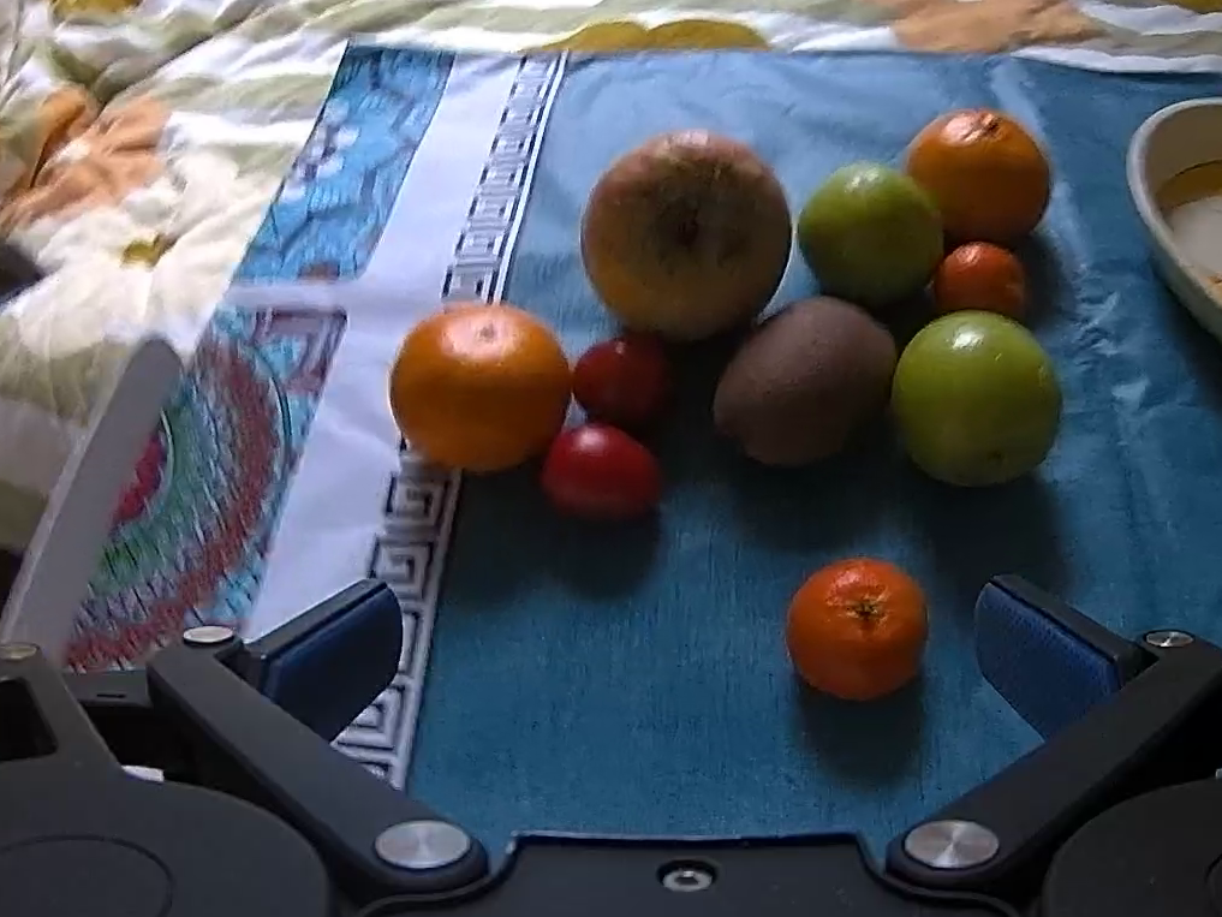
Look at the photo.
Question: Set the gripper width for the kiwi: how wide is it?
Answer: For the kiwi, the width is 0.061 metres.

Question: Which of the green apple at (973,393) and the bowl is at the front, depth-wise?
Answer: Of the green apple at (973,393) and the bowl, the shallower in depth is the green apple.

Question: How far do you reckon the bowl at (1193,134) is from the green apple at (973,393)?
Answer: The straight-line distance between the bowl at (1193,134) and the green apple at (973,393) is 0.239 metres.

